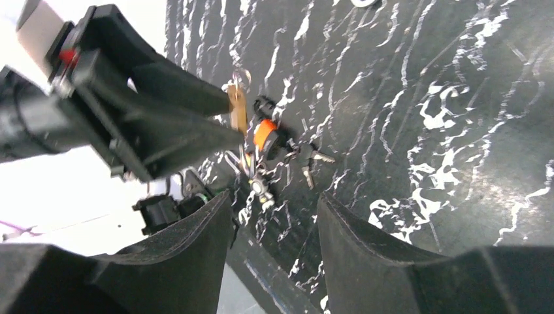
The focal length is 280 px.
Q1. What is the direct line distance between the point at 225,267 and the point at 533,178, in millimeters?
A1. 535

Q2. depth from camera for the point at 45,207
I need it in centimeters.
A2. 68.8

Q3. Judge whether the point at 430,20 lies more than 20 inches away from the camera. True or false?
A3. False

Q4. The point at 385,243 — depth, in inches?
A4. 3.1

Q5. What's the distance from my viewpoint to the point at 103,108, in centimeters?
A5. 16.3

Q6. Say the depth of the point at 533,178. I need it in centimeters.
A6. 21.8

